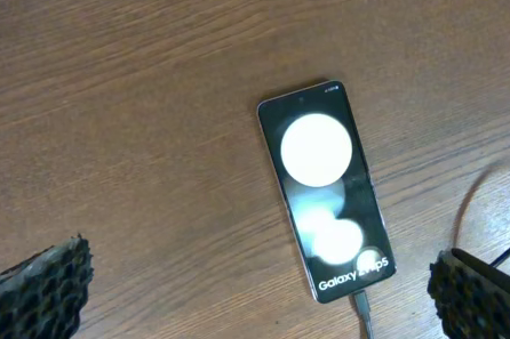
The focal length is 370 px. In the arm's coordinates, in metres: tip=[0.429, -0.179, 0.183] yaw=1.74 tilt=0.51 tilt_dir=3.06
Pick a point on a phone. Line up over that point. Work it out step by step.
Phone: at (305, 116)
Spot straight below the gripper: (233, 186)
Offset right in the picture ≈ 0.054 m
Offset up in the picture ≈ 0.054 m
Picture right, in the arm's axes = (cos(yaw), sin(yaw)) = (cos(1.74), sin(1.74)) = (-0.168, 0.986)
Picture up, in the arm's axes = (-sin(yaw), cos(yaw)) = (-0.986, -0.168)
Move = offset right × picture right + offset up × picture up = 0.054 × (-0.168, 0.986) + 0.054 × (-0.986, -0.168) = (-0.062, 0.044) m
Target = tip + move = (0.429, -0.179) + (-0.062, 0.044) = (0.367, -0.135) m
Distance to move = √((-0.062)² + 0.044²) = 0.076 m
Lined up before moving (within 0.02 m)? 0.076 ≥ 0.02, so no
